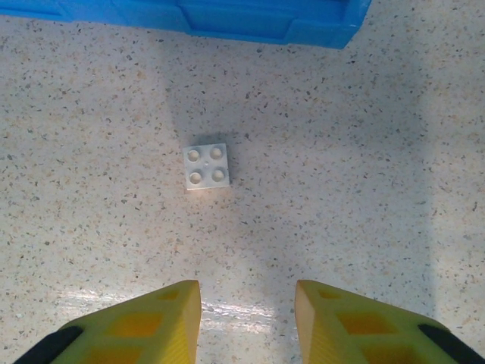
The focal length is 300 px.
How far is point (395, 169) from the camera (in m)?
0.235
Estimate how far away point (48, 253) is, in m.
0.236
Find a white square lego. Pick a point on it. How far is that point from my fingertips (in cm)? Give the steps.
Where the fingertips would meet: at (248, 295), depth ≈ 9.3 cm
White square lego: at (206, 167), depth ≈ 21.5 cm
Ahead = object depth - fingertip depth = 21.5 - 9.3 = 12.2 cm
Right of the fingertips ≈ -2.8 cm
Down from the fingertips ≈ -4.7 cm
Distance = √(ahead² + right² + down²) = √(12.2² + (-2.8)² + (-4.7)²) = 13.4 cm
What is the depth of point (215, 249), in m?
0.236
